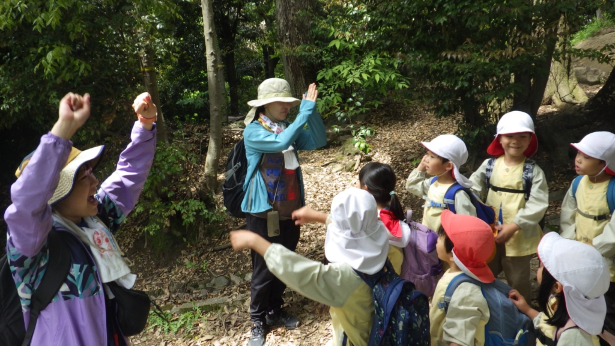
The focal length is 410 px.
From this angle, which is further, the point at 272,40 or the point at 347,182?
the point at 272,40

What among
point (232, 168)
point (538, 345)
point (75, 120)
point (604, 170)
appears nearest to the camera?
point (75, 120)

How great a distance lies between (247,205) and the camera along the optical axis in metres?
3.30

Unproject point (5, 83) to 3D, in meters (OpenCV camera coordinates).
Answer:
(-3.18, -0.94, 4.31)

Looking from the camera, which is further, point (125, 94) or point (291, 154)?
point (125, 94)

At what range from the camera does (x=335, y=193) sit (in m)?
6.32

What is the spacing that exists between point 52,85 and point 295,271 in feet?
13.3

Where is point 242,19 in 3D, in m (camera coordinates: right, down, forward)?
(-1.77, -4.15, 11.12)

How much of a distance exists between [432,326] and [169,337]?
2.74 m

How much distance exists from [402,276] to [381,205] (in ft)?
1.68

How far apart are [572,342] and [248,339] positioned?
8.64 feet

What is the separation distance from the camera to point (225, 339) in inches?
150

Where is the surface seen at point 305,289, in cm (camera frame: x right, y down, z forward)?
(-1, 53, 188)

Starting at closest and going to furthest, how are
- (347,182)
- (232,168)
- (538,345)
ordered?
(538,345), (232,168), (347,182)

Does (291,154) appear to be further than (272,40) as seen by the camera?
No

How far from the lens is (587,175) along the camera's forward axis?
113 inches

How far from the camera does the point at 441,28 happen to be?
4980mm

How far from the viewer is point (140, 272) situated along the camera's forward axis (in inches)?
209

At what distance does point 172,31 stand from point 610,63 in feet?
25.4

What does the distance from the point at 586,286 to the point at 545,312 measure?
330 millimetres

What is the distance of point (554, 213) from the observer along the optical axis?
507cm

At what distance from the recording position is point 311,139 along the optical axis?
11.3 feet

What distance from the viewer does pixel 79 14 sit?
167 inches
